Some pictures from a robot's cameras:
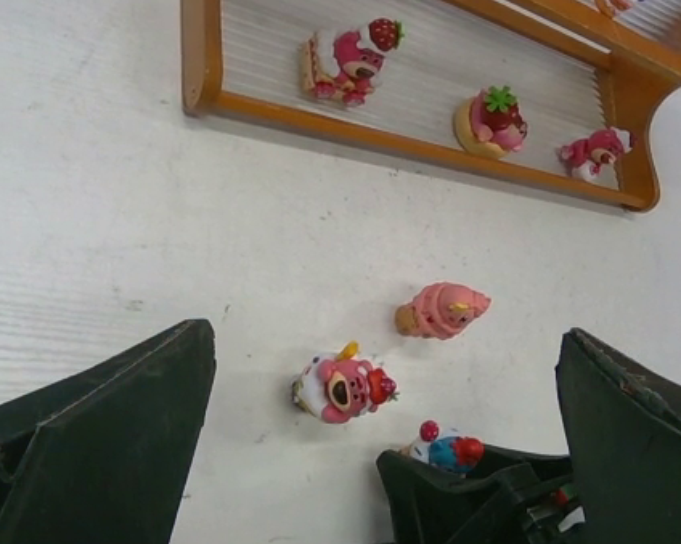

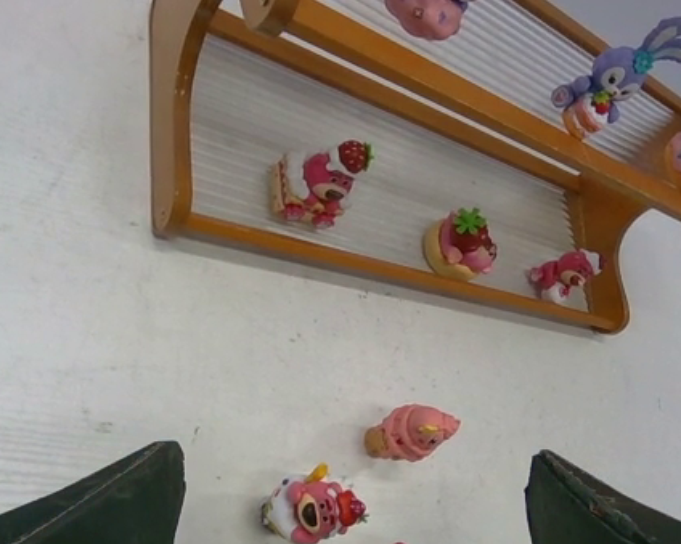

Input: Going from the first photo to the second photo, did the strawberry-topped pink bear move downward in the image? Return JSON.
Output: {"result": "yes"}
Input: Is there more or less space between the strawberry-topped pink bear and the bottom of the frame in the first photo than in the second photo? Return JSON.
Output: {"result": "more"}
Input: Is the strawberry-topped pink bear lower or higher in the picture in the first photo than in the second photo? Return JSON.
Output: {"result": "higher"}
